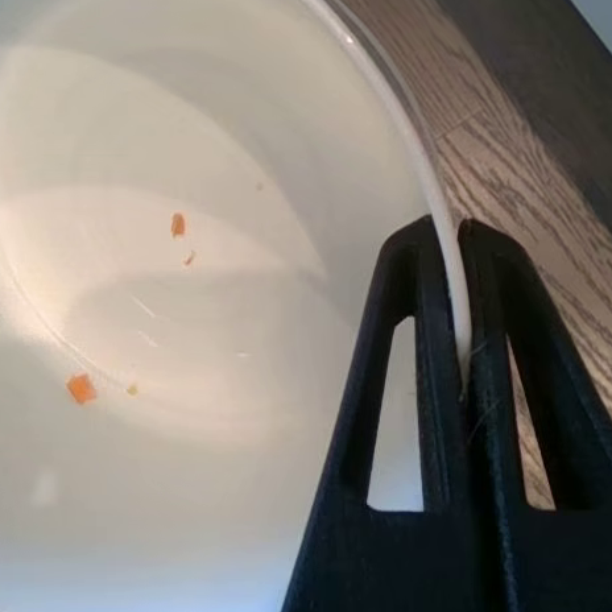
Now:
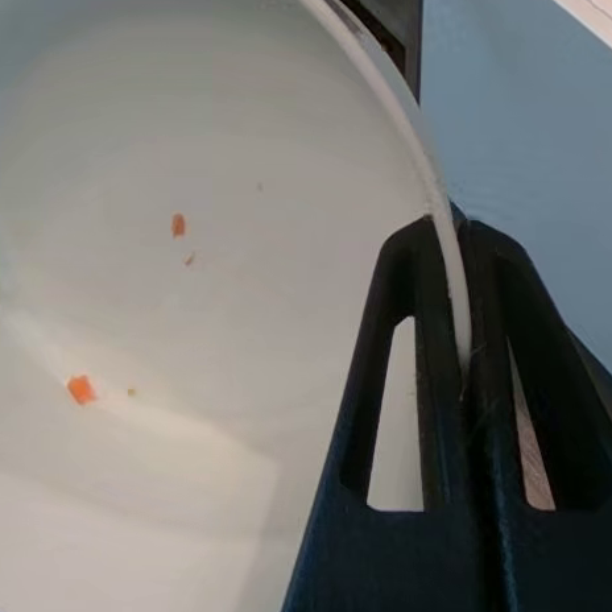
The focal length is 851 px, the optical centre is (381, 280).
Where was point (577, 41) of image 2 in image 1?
out of view
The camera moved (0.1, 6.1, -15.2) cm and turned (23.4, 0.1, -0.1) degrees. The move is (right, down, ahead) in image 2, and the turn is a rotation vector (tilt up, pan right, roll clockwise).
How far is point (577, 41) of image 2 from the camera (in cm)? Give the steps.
Same point in image 1: out of view, so can't triangulate
Estimated depth ≈ 55.2 cm
